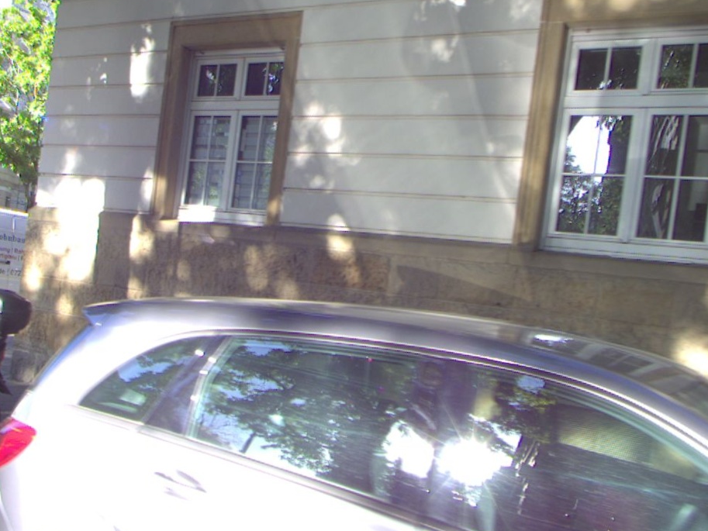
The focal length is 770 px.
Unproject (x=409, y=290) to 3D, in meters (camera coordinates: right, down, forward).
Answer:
(0.46, 0.21, 6.57)

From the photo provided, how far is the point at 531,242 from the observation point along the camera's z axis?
20.6ft

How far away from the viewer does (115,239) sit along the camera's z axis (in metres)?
8.04

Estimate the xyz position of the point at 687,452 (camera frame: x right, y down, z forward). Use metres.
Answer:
(0.78, 0.42, 1.86)

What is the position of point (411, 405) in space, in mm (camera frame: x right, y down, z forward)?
(156, 379, 2160)

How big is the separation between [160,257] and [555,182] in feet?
12.7

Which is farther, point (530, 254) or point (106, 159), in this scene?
point (106, 159)

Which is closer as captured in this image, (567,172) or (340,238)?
(567,172)

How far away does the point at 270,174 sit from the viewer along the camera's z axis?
304 inches

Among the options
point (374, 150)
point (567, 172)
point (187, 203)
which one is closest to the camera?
point (567, 172)

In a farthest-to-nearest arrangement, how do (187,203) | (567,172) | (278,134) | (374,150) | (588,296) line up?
(187,203)
(278,134)
(374,150)
(567,172)
(588,296)

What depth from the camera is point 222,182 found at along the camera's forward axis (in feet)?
26.0

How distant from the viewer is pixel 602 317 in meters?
5.91

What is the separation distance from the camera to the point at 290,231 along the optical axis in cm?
716

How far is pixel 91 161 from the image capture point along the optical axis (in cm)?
835

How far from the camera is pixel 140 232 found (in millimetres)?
7890

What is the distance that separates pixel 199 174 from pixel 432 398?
6287 millimetres

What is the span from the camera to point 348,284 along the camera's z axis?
6830mm

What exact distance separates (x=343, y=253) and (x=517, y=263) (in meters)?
1.54

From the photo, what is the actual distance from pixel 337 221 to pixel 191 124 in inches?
85.7

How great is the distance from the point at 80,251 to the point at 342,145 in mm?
3297

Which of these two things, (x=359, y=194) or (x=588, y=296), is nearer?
(x=588, y=296)

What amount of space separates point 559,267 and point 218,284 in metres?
3.21
